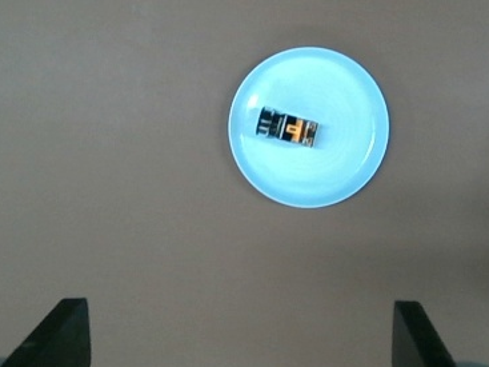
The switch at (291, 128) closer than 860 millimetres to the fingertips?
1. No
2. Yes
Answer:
2.
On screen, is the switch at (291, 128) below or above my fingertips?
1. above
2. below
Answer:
1.
